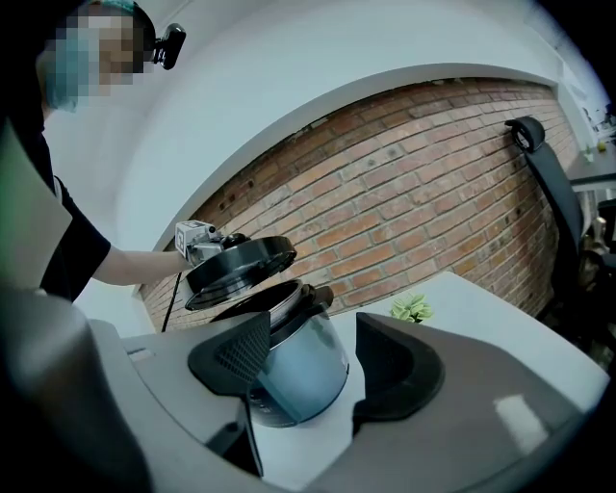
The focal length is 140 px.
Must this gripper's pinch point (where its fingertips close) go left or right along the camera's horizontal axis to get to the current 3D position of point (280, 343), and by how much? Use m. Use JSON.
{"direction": "left", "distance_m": 0.030}

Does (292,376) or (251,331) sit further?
(292,376)

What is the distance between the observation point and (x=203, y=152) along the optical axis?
451mm

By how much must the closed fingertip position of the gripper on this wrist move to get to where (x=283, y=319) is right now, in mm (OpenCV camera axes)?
(-29, 52, 80)

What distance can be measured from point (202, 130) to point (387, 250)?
883mm

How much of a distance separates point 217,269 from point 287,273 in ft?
1.307

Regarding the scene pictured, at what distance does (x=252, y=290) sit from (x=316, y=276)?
0.309 meters

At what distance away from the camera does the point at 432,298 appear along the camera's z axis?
1.060ft

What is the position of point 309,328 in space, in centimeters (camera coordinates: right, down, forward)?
(0.0, 12.9, 20.0)

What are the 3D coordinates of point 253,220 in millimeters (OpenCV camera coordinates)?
(-234, -97, 583)

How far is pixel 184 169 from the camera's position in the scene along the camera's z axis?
49.4cm

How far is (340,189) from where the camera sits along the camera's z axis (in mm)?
477

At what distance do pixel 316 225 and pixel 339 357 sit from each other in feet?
1.308

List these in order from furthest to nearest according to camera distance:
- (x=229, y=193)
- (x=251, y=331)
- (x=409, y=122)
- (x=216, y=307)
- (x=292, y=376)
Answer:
(x=216, y=307), (x=229, y=193), (x=409, y=122), (x=292, y=376), (x=251, y=331)

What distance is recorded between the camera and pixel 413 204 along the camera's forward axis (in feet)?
1.360

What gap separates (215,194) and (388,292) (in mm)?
872

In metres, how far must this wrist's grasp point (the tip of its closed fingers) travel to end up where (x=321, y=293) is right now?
0.150

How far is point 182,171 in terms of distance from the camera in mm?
499

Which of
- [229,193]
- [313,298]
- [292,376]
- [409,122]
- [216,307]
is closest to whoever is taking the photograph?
[292,376]

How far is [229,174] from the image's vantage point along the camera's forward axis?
518mm

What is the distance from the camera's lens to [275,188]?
21.34 inches

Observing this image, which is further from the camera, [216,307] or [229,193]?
[216,307]

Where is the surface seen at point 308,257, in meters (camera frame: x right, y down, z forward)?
(-0.004, 0.053, 0.533)

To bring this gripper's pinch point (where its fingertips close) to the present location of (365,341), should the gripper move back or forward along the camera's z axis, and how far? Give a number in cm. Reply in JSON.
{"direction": "back", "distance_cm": 2.4}

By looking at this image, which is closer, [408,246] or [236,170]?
[408,246]

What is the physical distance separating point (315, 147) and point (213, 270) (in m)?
0.520

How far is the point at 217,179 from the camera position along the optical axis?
500 millimetres
